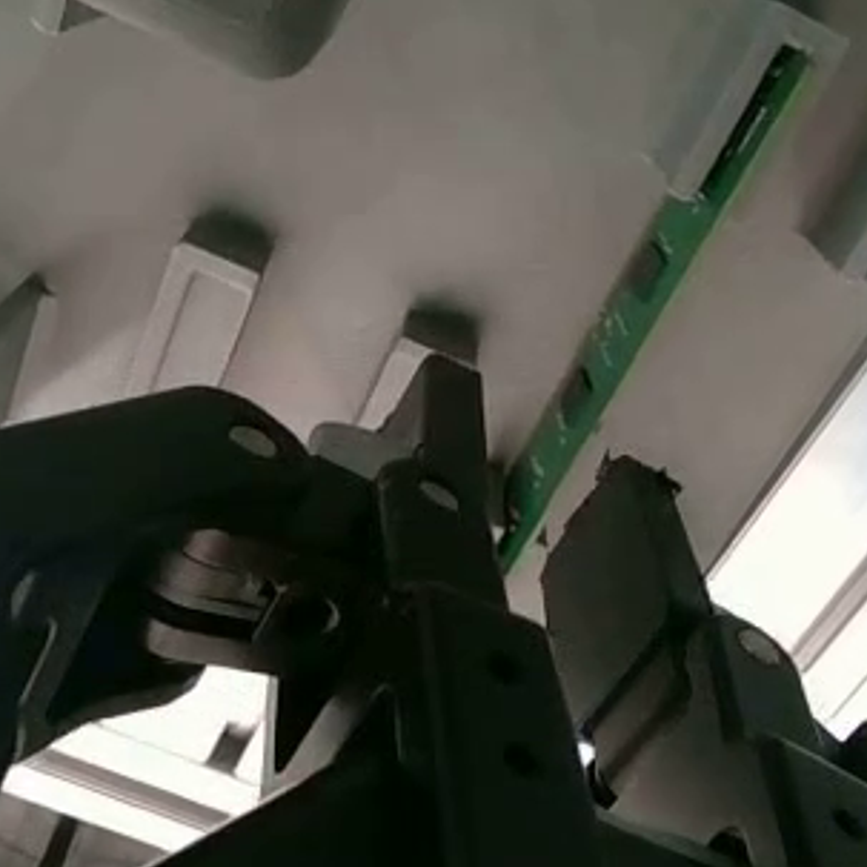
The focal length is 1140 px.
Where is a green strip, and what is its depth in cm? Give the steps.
Position in the image: (682, 227)
Endpoints: (509, 520), (791, 49)
Size in the image = sqrt((791 - 509)^2 + (520 - 49)^2) = 549 px
True size ≈ 10.6 cm
Depth = focal length * true size / size in the image = 1140 * 10.6 / 549 = 22.0 cm
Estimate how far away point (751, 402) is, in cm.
24.7
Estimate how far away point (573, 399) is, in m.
0.235
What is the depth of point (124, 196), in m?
0.225
